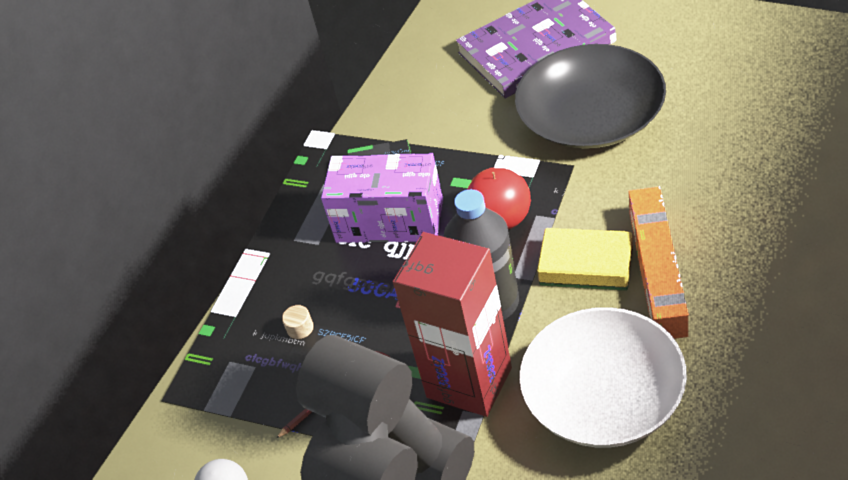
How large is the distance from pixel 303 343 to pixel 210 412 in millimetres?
131

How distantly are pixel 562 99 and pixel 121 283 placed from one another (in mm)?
707

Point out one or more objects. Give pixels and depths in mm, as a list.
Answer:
- cylinder (297, 322): 1357 mm

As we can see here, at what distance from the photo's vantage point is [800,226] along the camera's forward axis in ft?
4.473

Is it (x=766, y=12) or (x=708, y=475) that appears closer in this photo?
(x=708, y=475)

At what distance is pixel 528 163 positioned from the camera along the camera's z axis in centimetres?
149.9

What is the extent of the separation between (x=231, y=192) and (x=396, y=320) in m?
0.690

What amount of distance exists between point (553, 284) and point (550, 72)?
0.347 m

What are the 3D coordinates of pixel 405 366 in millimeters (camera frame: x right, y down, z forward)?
(-14, 94, 881)

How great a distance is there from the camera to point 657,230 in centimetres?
134.1

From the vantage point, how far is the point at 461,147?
1.540m

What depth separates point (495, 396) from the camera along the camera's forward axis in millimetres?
1269

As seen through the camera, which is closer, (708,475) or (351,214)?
(708,475)

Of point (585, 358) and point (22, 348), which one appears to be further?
point (22, 348)

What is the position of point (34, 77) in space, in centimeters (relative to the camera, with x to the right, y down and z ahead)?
(-49.4, -20.6, 150.3)

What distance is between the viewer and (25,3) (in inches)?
57.51

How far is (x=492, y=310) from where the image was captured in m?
1.197

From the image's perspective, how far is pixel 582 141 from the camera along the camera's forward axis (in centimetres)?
150.3
